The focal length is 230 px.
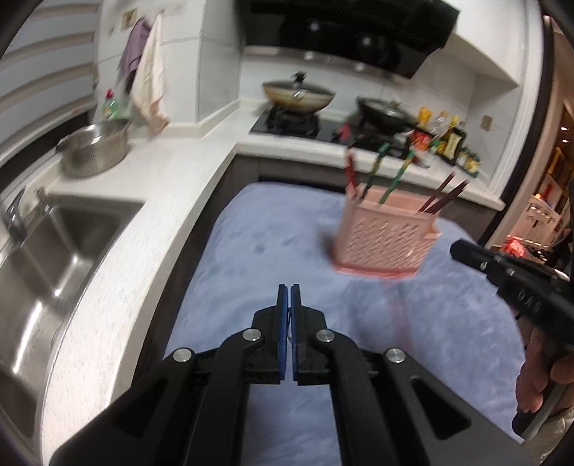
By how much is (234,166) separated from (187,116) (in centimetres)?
24.8

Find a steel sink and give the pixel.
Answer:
(57,250)

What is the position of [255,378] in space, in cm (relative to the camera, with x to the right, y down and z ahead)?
(-1.1, 5.1, 6.6)

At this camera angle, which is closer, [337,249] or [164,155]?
[337,249]

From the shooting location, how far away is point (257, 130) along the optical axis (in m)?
0.781

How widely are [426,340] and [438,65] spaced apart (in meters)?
1.456

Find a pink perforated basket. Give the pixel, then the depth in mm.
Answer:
[382,237], 340 mm

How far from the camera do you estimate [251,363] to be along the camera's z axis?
0.225 ft

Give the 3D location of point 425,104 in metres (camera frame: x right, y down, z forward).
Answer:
(0.836, -0.780, 1.013)

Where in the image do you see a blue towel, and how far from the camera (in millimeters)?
[252, 250], 411 millimeters

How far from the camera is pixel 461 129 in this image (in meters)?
0.846

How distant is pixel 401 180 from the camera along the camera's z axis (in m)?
0.758

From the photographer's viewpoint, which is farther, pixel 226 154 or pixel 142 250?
pixel 226 154

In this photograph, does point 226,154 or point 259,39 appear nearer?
point 226,154

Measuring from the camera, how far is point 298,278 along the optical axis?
1.223 ft

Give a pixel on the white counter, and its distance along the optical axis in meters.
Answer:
(117, 286), 0.247 meters

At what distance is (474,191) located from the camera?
0.770 metres

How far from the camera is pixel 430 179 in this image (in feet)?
2.415

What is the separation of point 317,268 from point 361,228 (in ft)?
0.358

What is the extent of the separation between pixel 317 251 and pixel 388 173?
0.504 metres

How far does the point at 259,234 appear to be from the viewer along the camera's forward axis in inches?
17.50
